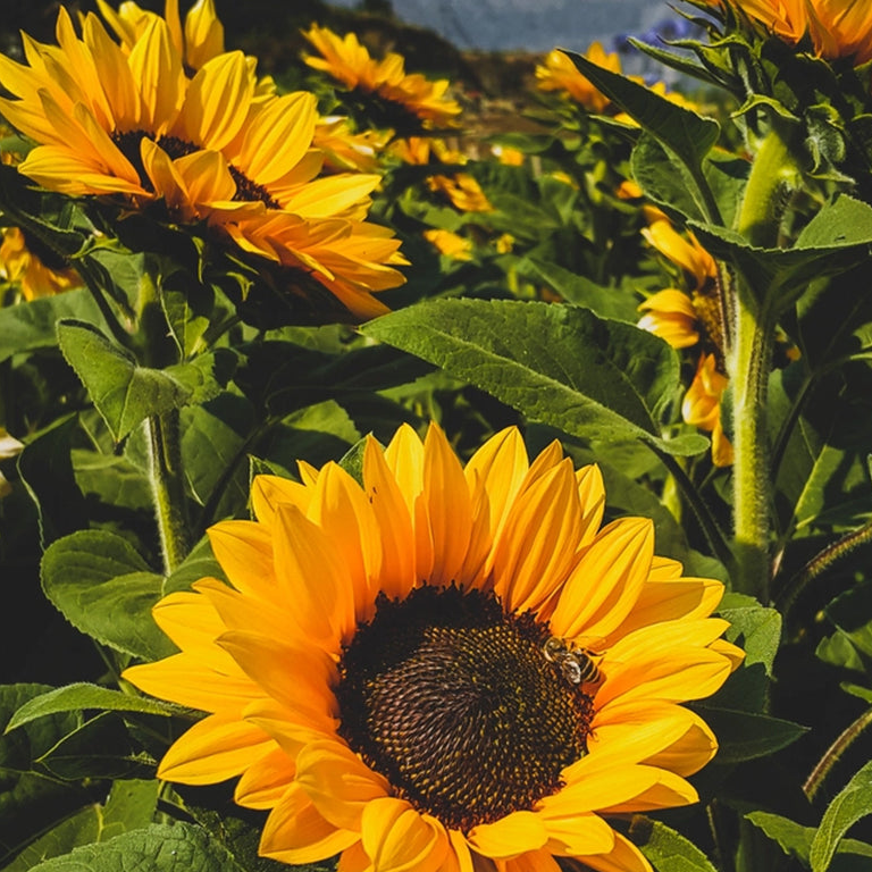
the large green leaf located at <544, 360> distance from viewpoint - 65.3 cm
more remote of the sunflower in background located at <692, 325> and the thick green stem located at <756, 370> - the sunflower in background
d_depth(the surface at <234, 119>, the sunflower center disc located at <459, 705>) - 13.7 cm
